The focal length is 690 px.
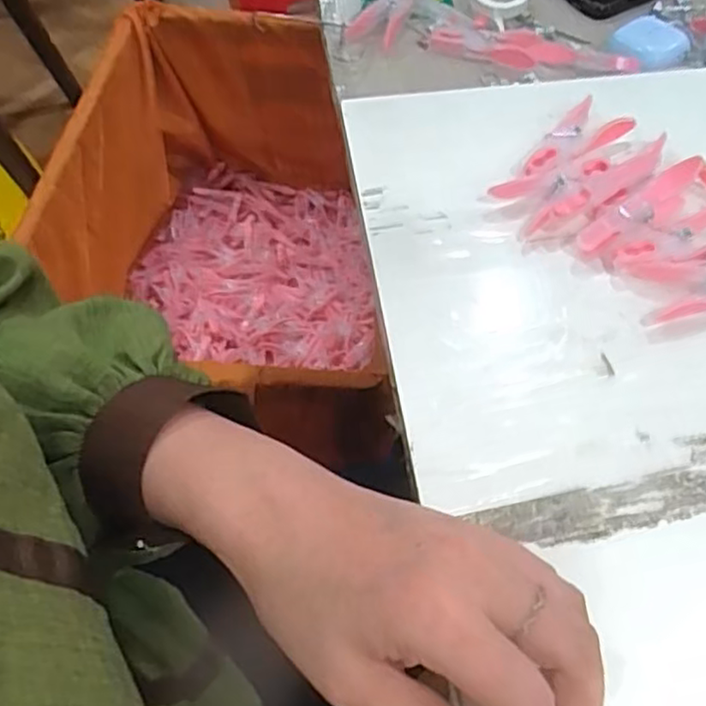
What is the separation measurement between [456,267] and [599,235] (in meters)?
0.076

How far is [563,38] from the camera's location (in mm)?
482

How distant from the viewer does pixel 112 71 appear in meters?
1.081

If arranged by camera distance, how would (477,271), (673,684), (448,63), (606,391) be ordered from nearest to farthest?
1. (673,684)
2. (606,391)
3. (477,271)
4. (448,63)

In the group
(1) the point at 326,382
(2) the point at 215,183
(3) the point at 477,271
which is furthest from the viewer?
(2) the point at 215,183

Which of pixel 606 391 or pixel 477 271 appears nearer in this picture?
pixel 606 391

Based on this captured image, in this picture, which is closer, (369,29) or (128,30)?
(369,29)

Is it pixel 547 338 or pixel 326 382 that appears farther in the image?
pixel 326 382

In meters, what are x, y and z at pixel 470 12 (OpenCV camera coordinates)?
(0.087, -0.246, 0.489)

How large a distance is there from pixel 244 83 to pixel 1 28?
91.2 centimetres

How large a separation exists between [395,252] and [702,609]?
0.223 m

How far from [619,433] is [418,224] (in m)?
0.155

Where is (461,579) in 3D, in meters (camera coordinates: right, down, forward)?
(0.035, 0.071, 0.212)

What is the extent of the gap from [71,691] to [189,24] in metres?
1.125

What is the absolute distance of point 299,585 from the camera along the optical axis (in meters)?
0.229

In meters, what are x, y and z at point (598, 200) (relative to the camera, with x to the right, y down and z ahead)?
(0.134, -0.082, 0.358)

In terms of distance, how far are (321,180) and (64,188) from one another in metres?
0.471

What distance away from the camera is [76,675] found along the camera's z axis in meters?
0.204

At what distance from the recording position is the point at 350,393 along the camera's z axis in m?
0.752

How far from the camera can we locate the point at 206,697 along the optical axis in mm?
400

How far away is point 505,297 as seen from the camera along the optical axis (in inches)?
13.59

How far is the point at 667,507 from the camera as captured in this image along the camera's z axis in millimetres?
280

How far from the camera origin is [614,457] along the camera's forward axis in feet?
0.969
